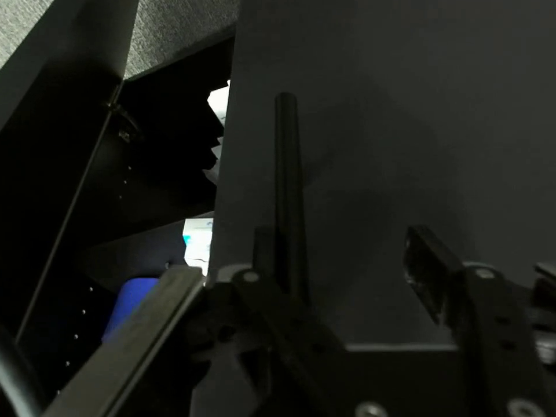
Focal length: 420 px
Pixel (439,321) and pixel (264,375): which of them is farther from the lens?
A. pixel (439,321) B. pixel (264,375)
A
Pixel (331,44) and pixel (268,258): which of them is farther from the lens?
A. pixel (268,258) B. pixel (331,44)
B
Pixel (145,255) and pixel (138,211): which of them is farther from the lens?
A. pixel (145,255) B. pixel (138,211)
B
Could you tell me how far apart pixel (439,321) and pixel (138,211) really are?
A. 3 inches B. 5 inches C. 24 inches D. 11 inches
C
